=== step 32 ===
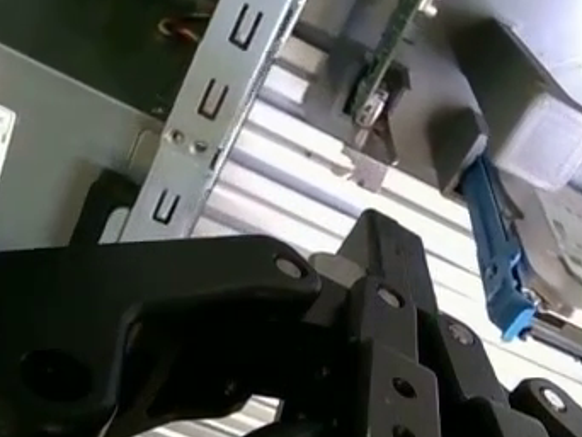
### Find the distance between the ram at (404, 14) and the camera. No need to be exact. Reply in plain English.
About 27cm.

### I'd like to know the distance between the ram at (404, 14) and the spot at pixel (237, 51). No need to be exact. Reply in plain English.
~11cm

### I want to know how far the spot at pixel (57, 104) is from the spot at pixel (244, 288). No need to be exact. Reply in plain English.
Roughly 13cm in a straight line.

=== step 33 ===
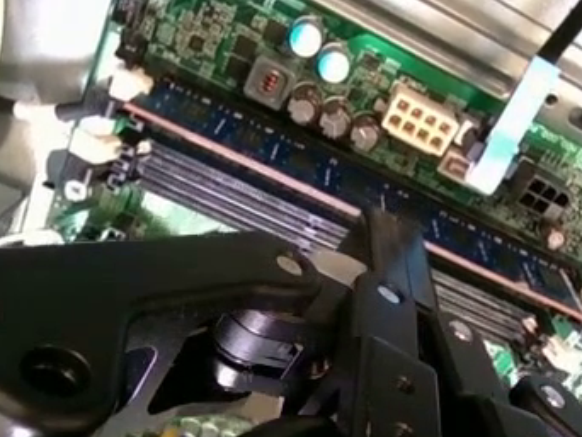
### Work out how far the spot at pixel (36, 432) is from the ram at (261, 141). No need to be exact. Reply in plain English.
It's about 12cm.

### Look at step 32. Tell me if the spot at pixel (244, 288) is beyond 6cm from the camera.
Yes

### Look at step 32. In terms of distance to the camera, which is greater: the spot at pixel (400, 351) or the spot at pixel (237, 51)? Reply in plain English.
The spot at pixel (237, 51) is the farther one.

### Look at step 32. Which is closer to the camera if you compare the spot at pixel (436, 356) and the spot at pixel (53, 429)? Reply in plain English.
The spot at pixel (53, 429), by the look of it.

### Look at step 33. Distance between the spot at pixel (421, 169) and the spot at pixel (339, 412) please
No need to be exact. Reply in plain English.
About 12cm, straight-line.

